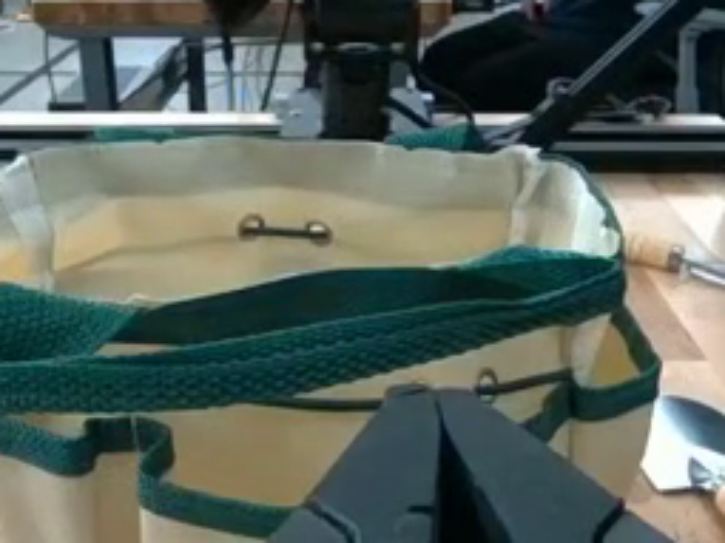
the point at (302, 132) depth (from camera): 756 mm
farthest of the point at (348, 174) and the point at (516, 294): The point at (348, 174)
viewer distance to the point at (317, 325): 183 mm
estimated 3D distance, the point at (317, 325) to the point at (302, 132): 588 mm
